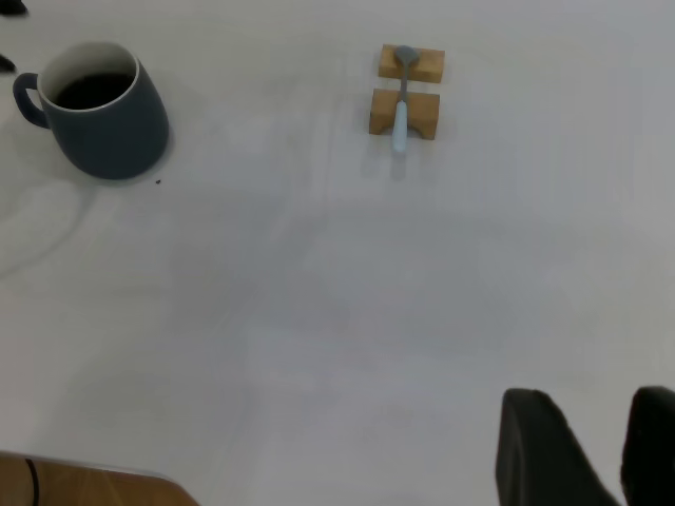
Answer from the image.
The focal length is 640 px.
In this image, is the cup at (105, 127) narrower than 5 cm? No
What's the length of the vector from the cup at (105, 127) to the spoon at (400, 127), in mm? The 3D distance between the cup at (105, 127) and the spoon at (400, 127) comes to 238 mm.
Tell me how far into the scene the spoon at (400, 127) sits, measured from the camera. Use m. The z-distance from the camera to the spoon at (400, 127) is 0.548 m.
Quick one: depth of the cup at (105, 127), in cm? Measured from the camera, the cup at (105, 127) is 50.0 cm away.
